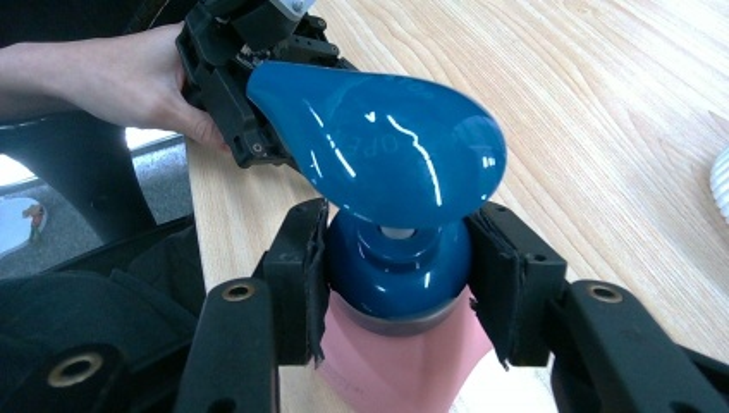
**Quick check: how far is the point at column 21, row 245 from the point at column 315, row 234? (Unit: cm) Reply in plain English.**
Around 131.9 centimeters, point to point.

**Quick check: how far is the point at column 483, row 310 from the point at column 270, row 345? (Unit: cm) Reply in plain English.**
Around 5.2 centimeters, point to point.

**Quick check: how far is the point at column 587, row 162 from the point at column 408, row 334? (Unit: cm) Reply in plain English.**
Around 24.0 centimeters, point to point.

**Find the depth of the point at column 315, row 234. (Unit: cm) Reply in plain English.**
Maybe 8.5 centimeters.

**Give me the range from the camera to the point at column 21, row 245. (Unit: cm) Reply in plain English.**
It's 101.7 centimeters away.

